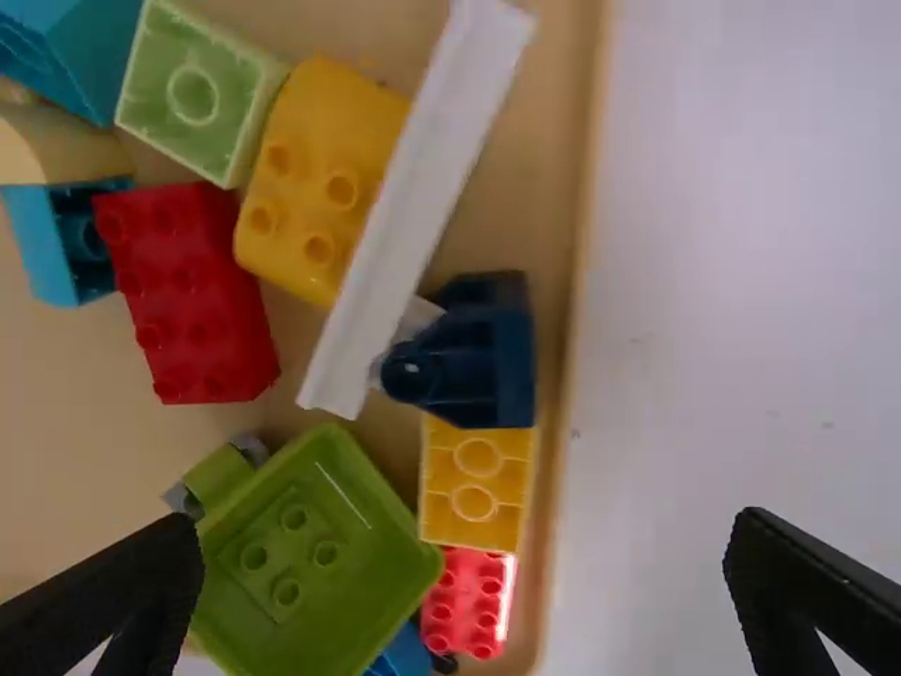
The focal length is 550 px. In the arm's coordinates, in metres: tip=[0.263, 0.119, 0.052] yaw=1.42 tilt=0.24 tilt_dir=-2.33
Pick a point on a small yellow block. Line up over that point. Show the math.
Small yellow block: at (477, 486)
Going straight down, the gripper lands at: (501, 422)
Offset right in the picture ~ -0.008 m
Offset up in the picture ~ -0.027 m
Picture right, in the arm's axes = (cos(yaw), sin(yaw)) = (cos(1.42), sin(1.42)) = (0.150, 0.989)
Picture up, in the arm's axes = (-sin(yaw), cos(yaw)) = (-0.989, 0.150)
Move = offset right * picture right + offset up * picture up = -0.008 * (0.150, 0.989) + (-0.027) * (-0.989, 0.150) = (0.026, -0.012) m
Target = tip + move = (0.263, 0.119) + (0.026, -0.012) = (0.289, 0.107) m
Distance to move = sqrt(0.026**2 + (-0.012)**2) = 0.029 m
Lined up already (within 0.02 m)? 0.029 >= 0.02, so no
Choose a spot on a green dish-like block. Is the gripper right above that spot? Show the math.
Green dish-like block: at (310, 549)
Going straight down, the gripper lands at: (501, 422)
Offset right in the picture ~ -0.058 m
Offset up in the picture ~ -0.050 m
Picture right, in the arm's axes = (cos(yaw), sin(yaw)) = (cos(1.42), sin(1.42)) = (0.150, 0.989)
Picture up, in the arm's axes = (-sin(yaw), cos(yaw)) = (-0.989, 0.150)
Move = offset right * picture right + offset up * picture up = -0.058 * (0.150, 0.989) + (-0.050) * (-0.989, 0.150) = (0.041, -0.065) m
Target = tip + move = (0.263, 0.119) + (0.041, -0.065) = (0.304, 0.054) m
Distance to move = sqrt(0.041**2 + (-0.065)**2) = 0.077 m
Lined up (within 0.02 m)? 0.077 >= 0.02, so no
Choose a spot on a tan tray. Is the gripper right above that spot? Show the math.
Tan tray: at (71, 452)
Going straight down, the gripper lands at: (501, 422)
Offset right in the picture ~ -0.174 m
Offset up in the picture ~ -0.045 m
Picture right, in the arm's axes = (cos(yaw), sin(yaw)) = (cos(1.42), sin(1.42)) = (0.150, 0.989)
Picture up, in the arm's axes = (-sin(yaw), cos(yaw)) = (-0.989, 0.150)
Move = offset right * picture right + offset up * picture up = -0.174 * (0.150, 0.989) + (-0.045) * (-0.989, 0.150) = (0.018, -0.179) m
Target = tip + move = (0.263, 0.119) + (0.018, -0.179) = (0.281, -0.060) m
Distance to move = sqrt(0.018**2 + (-0.179)**2) = 0.180 m
Lined up (within 0.02 m)? 0.180 >= 0.02, so no
